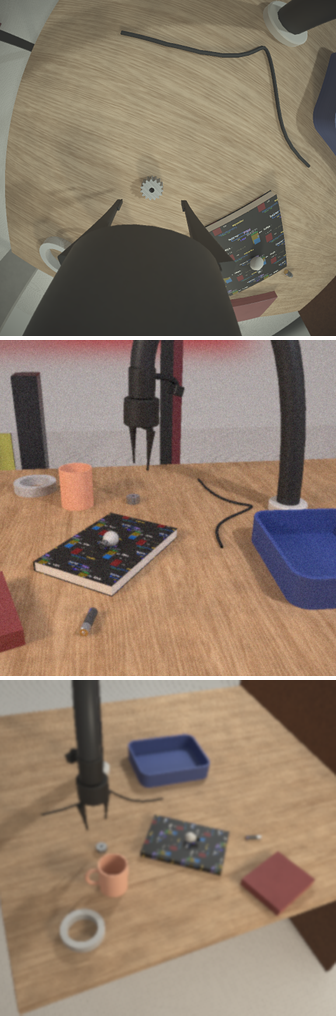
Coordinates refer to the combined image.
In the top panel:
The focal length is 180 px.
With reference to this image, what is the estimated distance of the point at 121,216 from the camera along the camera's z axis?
0.284 m

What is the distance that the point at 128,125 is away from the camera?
0.791ft

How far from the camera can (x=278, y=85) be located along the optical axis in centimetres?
22.6

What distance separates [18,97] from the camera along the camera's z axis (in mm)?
214

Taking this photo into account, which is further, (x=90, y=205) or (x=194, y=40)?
(x=90, y=205)

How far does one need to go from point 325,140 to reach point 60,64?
49.7cm

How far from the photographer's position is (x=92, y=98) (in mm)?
227

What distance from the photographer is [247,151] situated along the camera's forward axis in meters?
0.257

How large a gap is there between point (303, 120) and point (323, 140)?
0.075m

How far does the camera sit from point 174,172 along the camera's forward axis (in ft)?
0.865

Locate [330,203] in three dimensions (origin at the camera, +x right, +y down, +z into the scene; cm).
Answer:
(40.8, 8.7, 30.1)

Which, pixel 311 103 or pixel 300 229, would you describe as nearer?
pixel 311 103

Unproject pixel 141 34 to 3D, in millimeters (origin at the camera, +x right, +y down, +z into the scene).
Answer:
(-37, -193, 201)

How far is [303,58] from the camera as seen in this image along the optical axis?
0.208 meters

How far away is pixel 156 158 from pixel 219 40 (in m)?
0.203

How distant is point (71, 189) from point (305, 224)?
49.9cm

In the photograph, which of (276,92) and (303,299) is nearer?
(276,92)
